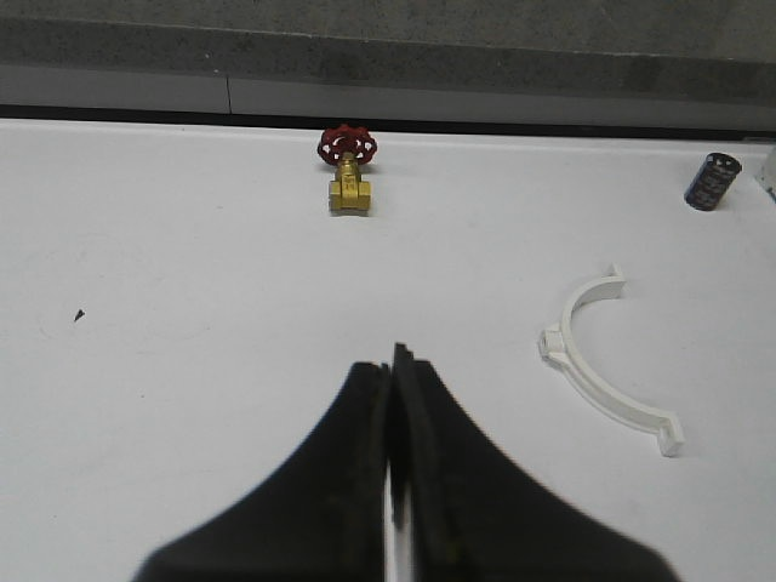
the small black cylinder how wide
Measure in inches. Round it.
1 inch
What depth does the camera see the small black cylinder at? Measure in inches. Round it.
20 inches
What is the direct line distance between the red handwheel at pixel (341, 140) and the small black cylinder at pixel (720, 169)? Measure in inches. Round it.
13 inches
